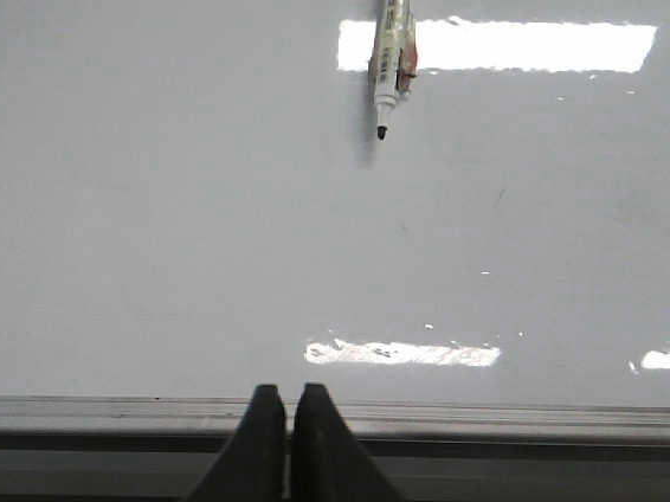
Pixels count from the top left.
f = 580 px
Q: Are the gripper fingertips closer than 20 cm to the marker at (394, 52)? Return a boolean.
A: false
